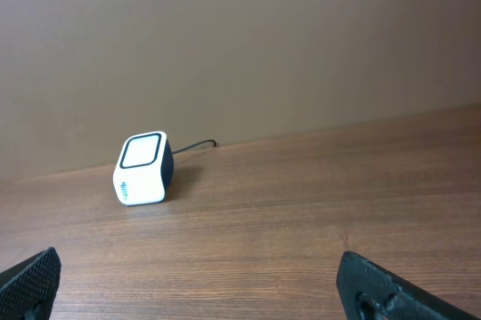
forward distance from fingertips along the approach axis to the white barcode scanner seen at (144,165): 37 cm
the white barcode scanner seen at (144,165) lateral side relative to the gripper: left
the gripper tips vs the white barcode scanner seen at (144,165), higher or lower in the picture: lower
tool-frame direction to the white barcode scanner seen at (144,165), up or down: down
